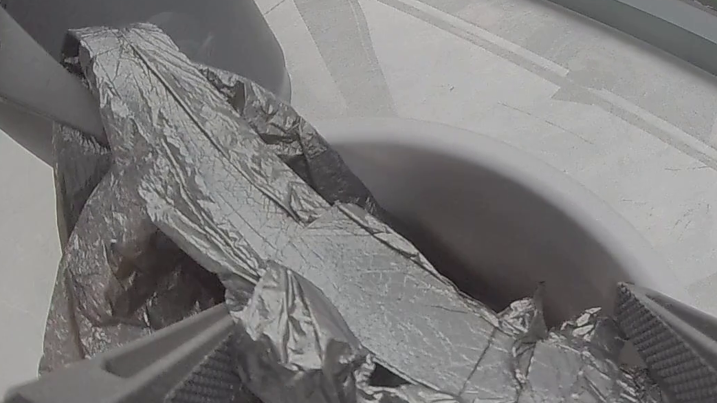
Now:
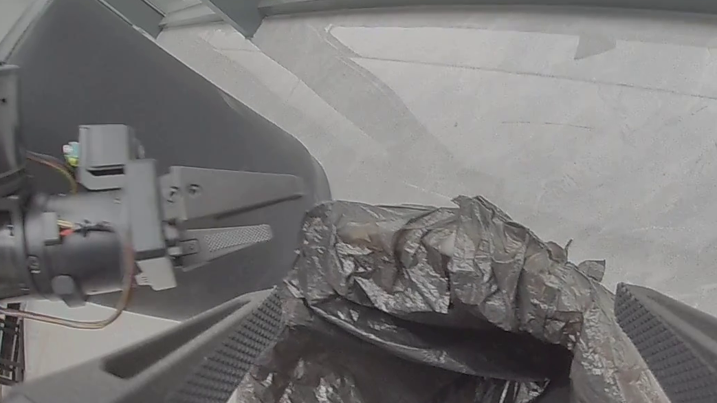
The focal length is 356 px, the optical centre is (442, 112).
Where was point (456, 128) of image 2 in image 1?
[451, 94]
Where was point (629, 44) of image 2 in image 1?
[652, 80]
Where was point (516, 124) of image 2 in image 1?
[516, 111]
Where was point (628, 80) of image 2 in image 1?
[641, 112]
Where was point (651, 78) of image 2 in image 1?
[663, 120]
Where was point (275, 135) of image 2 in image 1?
[260, 20]
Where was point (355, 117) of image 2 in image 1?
[345, 46]
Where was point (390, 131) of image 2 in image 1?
[379, 72]
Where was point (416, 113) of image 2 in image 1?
[414, 64]
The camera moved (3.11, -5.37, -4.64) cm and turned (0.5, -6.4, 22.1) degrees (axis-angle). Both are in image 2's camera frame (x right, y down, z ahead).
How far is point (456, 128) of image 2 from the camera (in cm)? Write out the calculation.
Match in image 1: (451, 94)
Lens distortion: small
Without the rotation = (451, 94) rotated by (-0.5, 6.4, -22.1) degrees = (483, 87)
Disparity in y = 87 - 128 = -41 px
Pixels from centre = 87 - 112 = -25 px
Depth = (focal length * move down - pixels from centre * move ahead) / disparity = (356 * (-5.37) - (-25) * (-4.64)) / (-41) = (-1911.72 - 116) / (-41) = -2027.72 / (-41) = 49.5 cm
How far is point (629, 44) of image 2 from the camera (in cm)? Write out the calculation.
Match in image 1: (652, 80)
Lens distortion: too large to triangulate
Depth ~ 42.6 cm
